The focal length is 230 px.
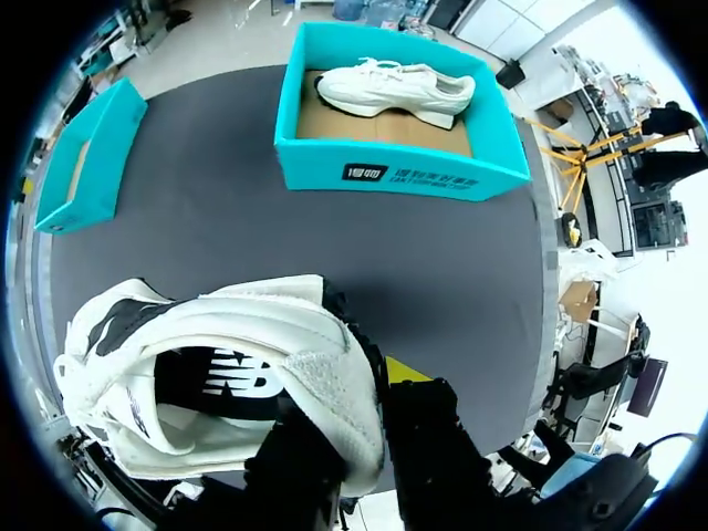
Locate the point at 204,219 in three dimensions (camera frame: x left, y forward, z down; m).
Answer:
(0.270, 0.304, -0.087)

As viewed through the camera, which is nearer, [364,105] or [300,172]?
[300,172]

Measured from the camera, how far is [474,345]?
413 millimetres

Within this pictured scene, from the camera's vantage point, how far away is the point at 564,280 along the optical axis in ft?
4.995

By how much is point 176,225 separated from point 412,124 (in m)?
0.472

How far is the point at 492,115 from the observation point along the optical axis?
327mm

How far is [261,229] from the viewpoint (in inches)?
12.91

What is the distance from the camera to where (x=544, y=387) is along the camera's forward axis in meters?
0.488

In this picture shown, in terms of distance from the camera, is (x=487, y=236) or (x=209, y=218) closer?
(x=209, y=218)

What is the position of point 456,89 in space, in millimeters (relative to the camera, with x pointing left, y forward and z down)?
(-172, 331, -364)

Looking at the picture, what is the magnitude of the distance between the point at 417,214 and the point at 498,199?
21.1cm

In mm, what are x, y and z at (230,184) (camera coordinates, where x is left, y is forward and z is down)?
(229, 314, -146)

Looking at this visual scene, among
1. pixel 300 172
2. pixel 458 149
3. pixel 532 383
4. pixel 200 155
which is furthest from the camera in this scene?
pixel 532 383

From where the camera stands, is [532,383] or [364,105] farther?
[532,383]

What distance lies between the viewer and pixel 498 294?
0.427 meters

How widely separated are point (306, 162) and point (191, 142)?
0.941 ft

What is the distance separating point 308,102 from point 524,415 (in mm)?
933

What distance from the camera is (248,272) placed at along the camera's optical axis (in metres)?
0.323

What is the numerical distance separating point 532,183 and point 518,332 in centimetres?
38.5

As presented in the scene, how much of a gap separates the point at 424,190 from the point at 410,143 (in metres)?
0.107

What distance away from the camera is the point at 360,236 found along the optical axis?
0.363 metres

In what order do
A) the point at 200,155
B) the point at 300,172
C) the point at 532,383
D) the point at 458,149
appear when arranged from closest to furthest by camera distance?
1. the point at 300,172
2. the point at 200,155
3. the point at 458,149
4. the point at 532,383

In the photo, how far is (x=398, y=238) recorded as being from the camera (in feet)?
1.241
